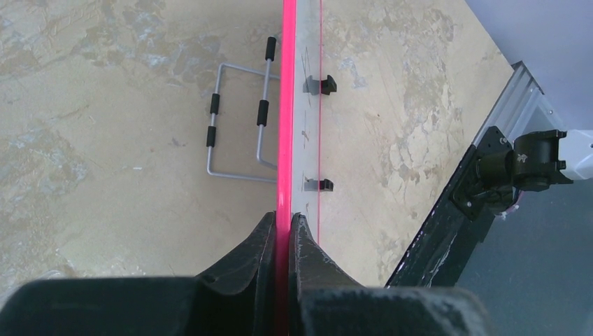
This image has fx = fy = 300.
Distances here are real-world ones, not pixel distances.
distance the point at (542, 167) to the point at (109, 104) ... 23in
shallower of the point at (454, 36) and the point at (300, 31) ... The point at (300, 31)
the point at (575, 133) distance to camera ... 17in
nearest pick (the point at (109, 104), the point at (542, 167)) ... The point at (109, 104)
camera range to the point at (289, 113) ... 5in
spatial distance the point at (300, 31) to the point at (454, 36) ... 23in
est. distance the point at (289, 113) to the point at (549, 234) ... 30in
